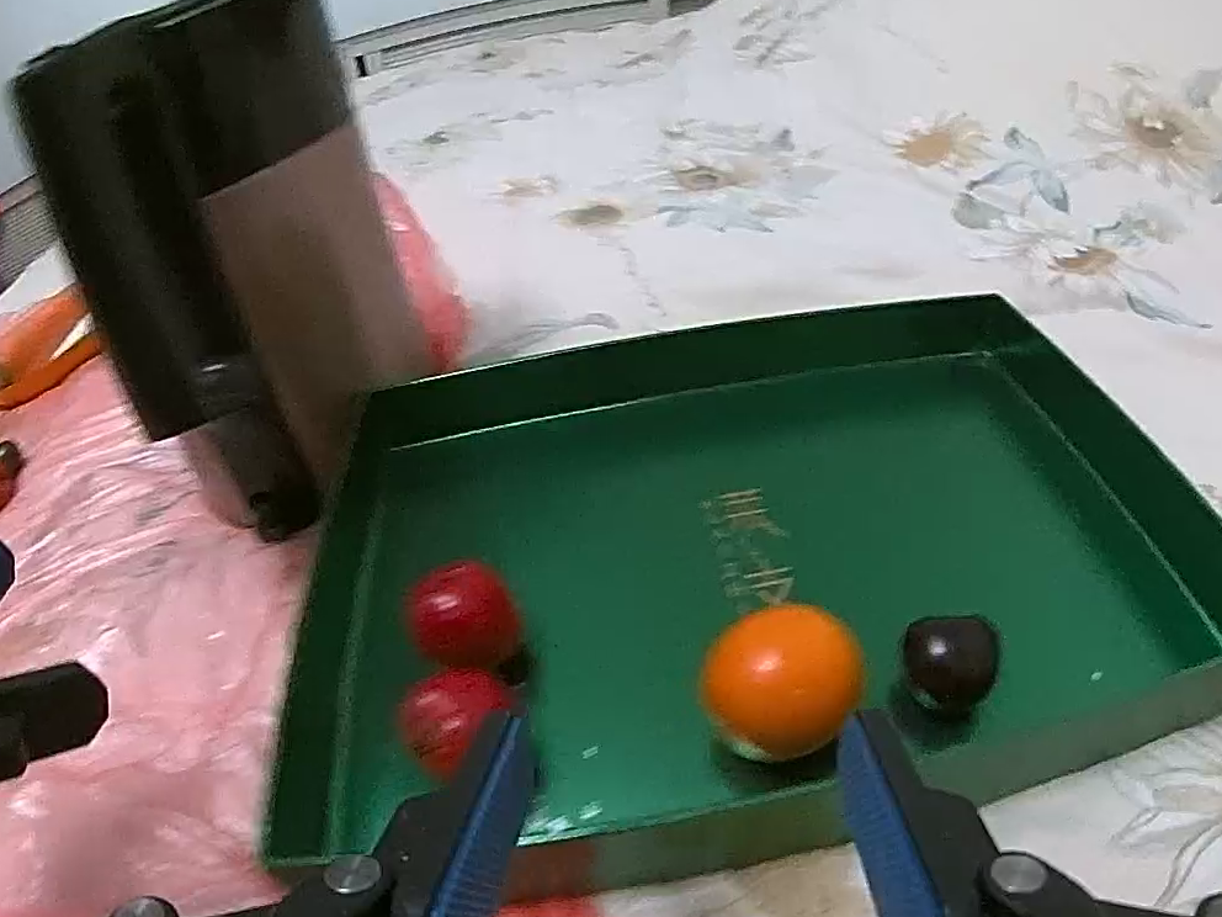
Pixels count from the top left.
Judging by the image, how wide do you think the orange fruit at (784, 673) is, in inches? Probably around 1.6 inches.
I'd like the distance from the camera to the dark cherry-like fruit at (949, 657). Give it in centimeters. It's roughly 19.4 centimeters from the lens.
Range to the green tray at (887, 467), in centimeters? I'd estimate 28.8 centimeters.
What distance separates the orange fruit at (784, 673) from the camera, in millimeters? It's 181 millimeters away.
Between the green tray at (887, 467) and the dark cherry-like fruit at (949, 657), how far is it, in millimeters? Looks like 112 millimeters.
